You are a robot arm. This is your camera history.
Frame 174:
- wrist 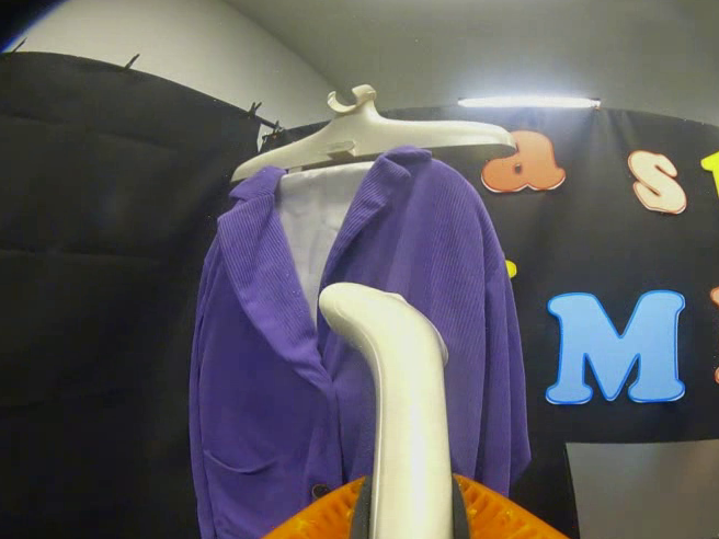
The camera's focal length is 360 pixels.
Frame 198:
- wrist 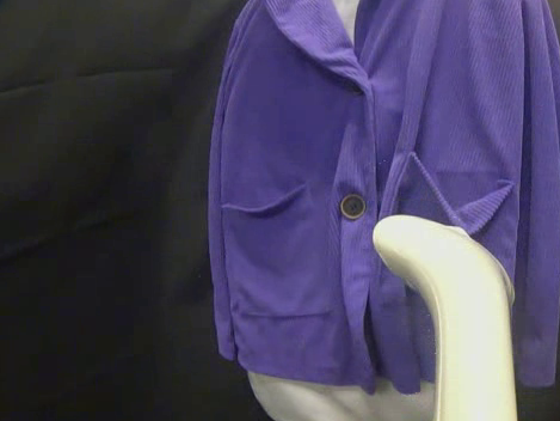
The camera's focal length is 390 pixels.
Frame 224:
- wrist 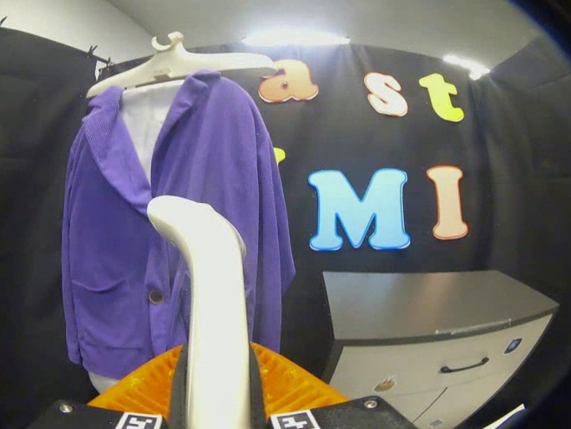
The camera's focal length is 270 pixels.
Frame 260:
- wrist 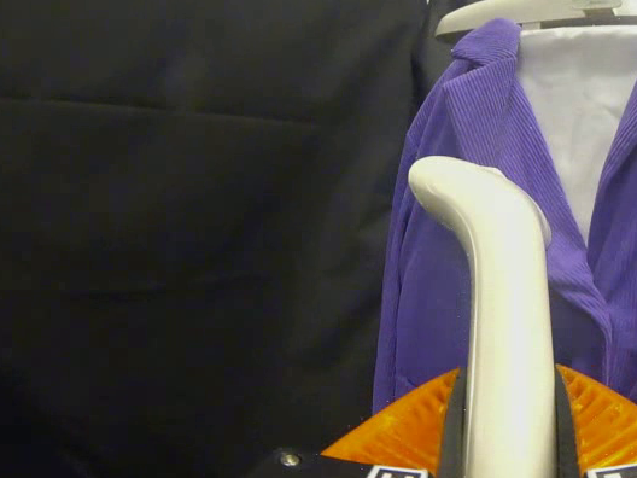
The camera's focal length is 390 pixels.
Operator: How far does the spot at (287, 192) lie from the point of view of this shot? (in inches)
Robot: 34.8
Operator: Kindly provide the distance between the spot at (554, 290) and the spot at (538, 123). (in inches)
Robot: 6.0
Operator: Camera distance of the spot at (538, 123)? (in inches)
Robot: 10.3
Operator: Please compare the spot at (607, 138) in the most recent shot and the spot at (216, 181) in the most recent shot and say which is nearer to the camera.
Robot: spot at (607, 138) in the most recent shot
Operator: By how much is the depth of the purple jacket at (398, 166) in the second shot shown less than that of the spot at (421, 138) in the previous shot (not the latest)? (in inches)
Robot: 24.5
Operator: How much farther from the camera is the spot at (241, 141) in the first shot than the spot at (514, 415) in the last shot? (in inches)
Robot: 45.7
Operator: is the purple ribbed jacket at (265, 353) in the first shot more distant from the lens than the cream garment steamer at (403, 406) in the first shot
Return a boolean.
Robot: true
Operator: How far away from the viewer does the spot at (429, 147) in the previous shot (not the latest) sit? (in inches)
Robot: 36.1
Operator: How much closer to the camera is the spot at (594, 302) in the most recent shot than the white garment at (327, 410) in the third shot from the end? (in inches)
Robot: 6.2
